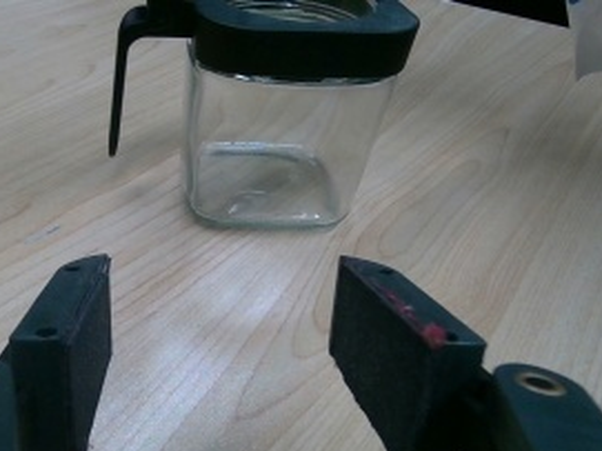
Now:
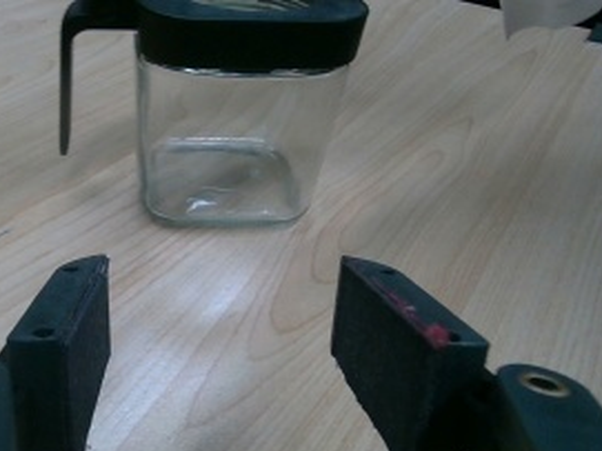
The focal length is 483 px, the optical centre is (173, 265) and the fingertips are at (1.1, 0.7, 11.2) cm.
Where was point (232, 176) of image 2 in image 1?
[272, 180]
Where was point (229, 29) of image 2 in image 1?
[282, 39]
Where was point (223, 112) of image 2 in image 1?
[263, 118]
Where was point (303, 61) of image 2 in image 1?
[351, 70]
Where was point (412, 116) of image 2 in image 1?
[448, 125]
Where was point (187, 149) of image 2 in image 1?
[227, 153]
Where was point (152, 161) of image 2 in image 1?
[197, 163]
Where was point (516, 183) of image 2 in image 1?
[554, 192]
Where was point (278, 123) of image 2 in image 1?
[317, 130]
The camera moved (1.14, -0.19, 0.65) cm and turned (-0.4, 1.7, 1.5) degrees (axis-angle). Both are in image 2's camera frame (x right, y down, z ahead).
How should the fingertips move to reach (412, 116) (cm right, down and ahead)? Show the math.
Match in image 1: (448, 125)
Lens distortion: small, but there's too little parallax to triangulate reliably
Estimated depth: about 27.4 cm
Right of the camera: about 13.7 cm
Down from the camera: about -8.6 cm
Offset = (right, down, depth) - fingertips = (13.7, -8.6, 27.4) - (1.1, 0.7, 11.2) = (12.6, -9.3, 16.2) cm
Would closing now pinch that exact spot? no
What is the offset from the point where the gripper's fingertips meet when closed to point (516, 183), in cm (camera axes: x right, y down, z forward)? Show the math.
Match in image 1: (554, 192)
Lens distortion: small
Without the rotation = (554, 192) rotated by (0.4, -1.7, -1.5) degrees = (530, 181)
Parallax in x = 530 - 516 = 14 px
Pixels from centre = 530 - 173 = 357 px
Depth = (focal length * move right - pixels from centre * move ahead) / parallax = (483 * 1.14 - 357 * 0.65) / 14 = (550.62 - 232.05) / 14 = 318.57 / 14 = 22.8 cm
Right of the camera: about 16.4 cm
Down from the camera: about -4.0 cm
Offset = (right, down, depth) - fingertips = (16.4, -4.0, 22.8) - (1.1, 0.7, 11.2) = (15.3, -4.7, 11.6) cm
Would closing now pinch that exact spot? no
